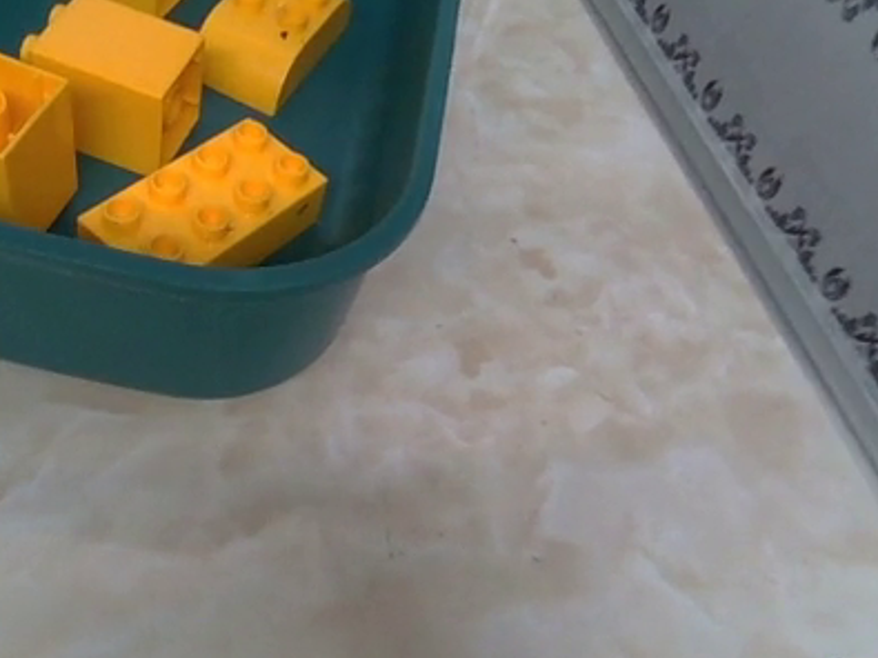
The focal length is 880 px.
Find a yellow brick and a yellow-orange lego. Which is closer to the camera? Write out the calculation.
Yellow brick: at (130, 63), depth ≈ 23.9 cm
Yellow-orange lego: at (272, 30), depth ≈ 28.3 cm
Comparison: 23.9 < 28.3
Answer: yellow brick
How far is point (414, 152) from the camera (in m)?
0.20
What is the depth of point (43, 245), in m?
0.16
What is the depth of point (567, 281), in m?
0.28
